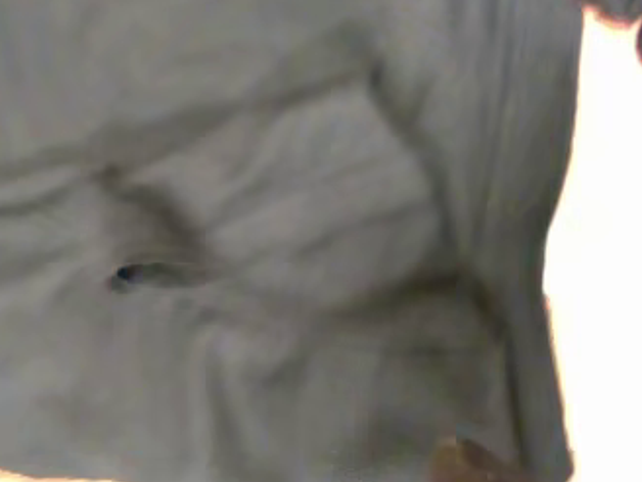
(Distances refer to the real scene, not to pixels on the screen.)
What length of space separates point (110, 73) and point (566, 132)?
0.18 meters

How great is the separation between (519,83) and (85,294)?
205mm

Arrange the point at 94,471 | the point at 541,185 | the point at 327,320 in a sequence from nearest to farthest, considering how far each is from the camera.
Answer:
the point at 541,185 < the point at 327,320 < the point at 94,471

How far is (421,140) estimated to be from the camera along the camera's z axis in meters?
0.26

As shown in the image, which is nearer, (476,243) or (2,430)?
(476,243)

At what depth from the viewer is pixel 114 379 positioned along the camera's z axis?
29.5cm

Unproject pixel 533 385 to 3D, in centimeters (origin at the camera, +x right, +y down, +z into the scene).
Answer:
(8.1, 5.6, 26.6)

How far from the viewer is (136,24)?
0.856ft

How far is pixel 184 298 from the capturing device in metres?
0.28

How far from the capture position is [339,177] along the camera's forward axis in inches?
10.32

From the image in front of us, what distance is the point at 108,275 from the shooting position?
0.28 m

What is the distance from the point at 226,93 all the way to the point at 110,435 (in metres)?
0.17

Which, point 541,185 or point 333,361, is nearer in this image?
point 541,185

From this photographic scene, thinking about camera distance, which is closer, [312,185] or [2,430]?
[312,185]

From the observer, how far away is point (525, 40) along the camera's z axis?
0.24 metres

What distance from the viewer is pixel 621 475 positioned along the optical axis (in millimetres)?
269

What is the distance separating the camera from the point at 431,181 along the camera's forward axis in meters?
0.26

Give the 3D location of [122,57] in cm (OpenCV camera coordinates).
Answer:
(-8.6, -8.0, 26.5)

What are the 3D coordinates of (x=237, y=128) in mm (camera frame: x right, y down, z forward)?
(-35, -47, 264)

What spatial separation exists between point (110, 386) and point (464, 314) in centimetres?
16.5

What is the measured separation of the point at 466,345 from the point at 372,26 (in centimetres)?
13.0

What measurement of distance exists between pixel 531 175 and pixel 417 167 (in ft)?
0.13

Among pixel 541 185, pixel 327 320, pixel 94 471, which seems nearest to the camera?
pixel 541 185
